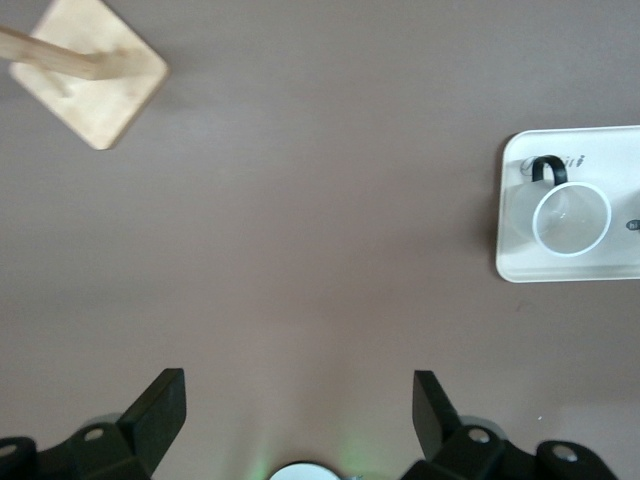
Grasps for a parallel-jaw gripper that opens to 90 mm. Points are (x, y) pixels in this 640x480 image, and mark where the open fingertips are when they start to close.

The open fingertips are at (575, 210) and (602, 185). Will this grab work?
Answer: Yes

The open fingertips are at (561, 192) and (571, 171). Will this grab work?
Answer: Yes

